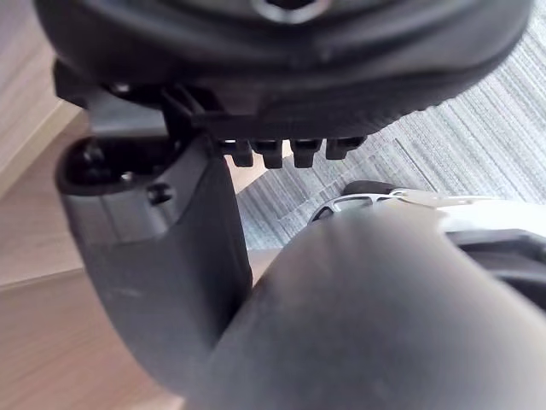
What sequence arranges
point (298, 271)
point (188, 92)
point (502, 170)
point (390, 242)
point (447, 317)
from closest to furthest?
point (188, 92) → point (447, 317) → point (298, 271) → point (390, 242) → point (502, 170)

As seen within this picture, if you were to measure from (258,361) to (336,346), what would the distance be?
0.020 meters

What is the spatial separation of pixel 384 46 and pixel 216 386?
0.079 metres

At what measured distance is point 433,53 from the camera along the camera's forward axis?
46 mm

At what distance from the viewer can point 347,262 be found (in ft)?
0.331

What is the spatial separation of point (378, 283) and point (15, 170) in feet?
0.971

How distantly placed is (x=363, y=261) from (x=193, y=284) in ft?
0.232

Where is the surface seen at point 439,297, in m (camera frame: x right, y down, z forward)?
(0.052, 0.028, 0.083)

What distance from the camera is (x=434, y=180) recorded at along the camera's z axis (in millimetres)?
550

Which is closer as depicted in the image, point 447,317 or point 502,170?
point 447,317

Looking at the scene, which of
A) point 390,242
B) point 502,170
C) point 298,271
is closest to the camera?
point 298,271

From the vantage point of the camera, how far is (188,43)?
4.2 cm

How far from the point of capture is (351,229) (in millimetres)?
140

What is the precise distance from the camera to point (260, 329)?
7.4 centimetres

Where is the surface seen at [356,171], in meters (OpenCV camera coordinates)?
(0.178, -0.086, 0.591)

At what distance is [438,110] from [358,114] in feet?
1.982

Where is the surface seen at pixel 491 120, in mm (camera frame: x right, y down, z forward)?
(434, -181, 522)

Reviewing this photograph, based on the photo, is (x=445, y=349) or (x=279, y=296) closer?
(x=445, y=349)

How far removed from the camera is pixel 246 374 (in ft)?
0.206

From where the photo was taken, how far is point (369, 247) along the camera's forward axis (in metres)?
0.115

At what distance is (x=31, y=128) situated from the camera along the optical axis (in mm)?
203

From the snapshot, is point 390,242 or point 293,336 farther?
point 390,242
